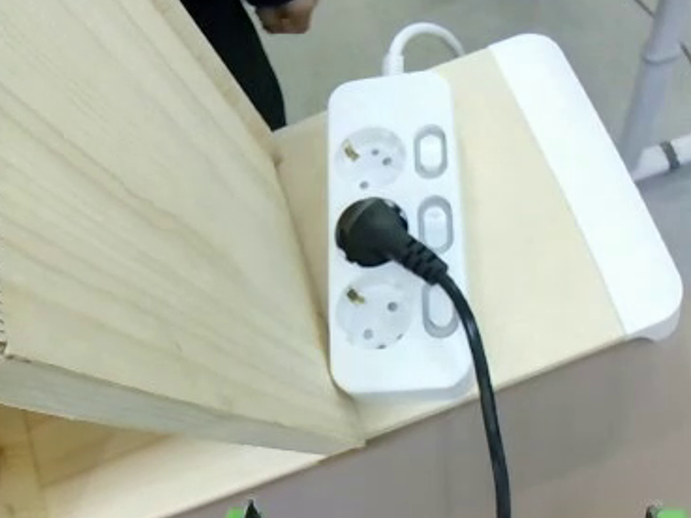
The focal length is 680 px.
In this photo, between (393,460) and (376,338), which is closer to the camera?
(376,338)

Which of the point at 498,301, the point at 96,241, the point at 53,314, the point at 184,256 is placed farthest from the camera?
the point at 498,301

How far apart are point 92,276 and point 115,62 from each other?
88mm

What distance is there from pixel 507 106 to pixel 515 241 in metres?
0.09

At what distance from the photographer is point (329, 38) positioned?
1699 millimetres

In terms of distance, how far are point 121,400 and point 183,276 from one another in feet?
0.19

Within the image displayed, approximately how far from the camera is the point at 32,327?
110 mm

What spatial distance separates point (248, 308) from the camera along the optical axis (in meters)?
0.24

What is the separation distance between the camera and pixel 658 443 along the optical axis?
1.181 ft

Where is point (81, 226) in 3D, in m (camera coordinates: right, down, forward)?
(-0.058, -0.008, 0.142)

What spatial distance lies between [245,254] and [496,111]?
8.02 inches

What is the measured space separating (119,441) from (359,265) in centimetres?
17.3

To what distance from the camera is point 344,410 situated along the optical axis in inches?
12.89

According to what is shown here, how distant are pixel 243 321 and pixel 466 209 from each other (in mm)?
187

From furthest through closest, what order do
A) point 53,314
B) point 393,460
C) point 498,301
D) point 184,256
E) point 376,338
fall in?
point 393,460 > point 498,301 > point 376,338 > point 184,256 > point 53,314

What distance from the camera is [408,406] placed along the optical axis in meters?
0.35

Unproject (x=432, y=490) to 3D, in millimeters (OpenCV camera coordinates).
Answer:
(50, 137, 384)

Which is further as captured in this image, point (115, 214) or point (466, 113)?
point (466, 113)

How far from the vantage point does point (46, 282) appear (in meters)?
0.12

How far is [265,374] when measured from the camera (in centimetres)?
23.2

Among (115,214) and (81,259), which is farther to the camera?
(115,214)

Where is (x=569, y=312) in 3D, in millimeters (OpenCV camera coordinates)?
(119, 27, 346)

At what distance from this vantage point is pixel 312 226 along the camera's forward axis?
0.39 metres
